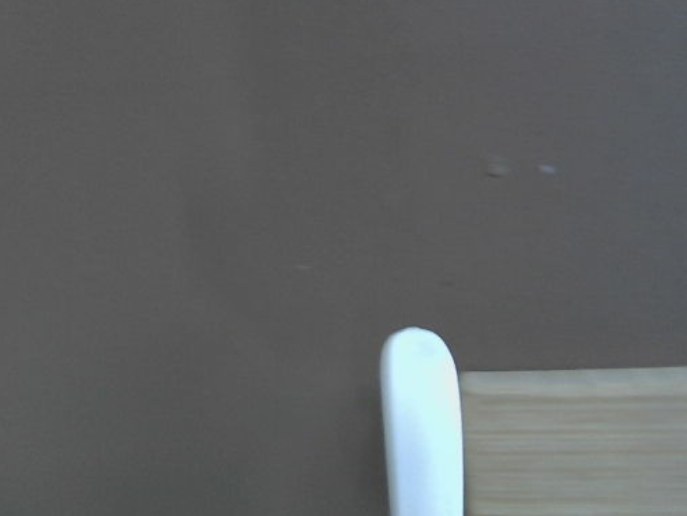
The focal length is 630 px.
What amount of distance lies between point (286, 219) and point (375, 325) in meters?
0.048

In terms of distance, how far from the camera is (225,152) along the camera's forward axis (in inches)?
8.71

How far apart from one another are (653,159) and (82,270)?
20.3 cm

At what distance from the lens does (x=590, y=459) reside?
0.610 ft

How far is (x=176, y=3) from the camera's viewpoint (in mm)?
218

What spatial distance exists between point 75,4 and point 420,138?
0.440 feet

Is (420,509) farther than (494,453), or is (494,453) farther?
(494,453)

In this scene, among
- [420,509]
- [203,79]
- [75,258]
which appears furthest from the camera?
[75,258]

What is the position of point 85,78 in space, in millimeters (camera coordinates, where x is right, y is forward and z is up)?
(-94, 230, 65)

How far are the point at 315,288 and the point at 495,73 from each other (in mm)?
93

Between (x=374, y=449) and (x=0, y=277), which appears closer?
(x=374, y=449)

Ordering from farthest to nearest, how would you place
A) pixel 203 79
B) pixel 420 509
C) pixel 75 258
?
pixel 75 258
pixel 203 79
pixel 420 509

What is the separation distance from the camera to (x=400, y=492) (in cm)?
14.7

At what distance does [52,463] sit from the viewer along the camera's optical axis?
0.838 ft

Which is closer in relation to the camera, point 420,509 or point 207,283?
point 420,509

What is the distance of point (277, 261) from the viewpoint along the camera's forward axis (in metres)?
0.222

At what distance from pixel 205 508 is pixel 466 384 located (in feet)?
0.377

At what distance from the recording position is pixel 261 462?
23.4cm

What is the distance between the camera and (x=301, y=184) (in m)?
0.216

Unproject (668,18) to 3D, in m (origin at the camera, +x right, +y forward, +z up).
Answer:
(0.097, 0.182, 0.072)

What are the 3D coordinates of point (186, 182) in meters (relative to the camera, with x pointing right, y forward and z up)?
(-0.056, 0.226, 0.027)

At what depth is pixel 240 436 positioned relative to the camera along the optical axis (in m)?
0.234
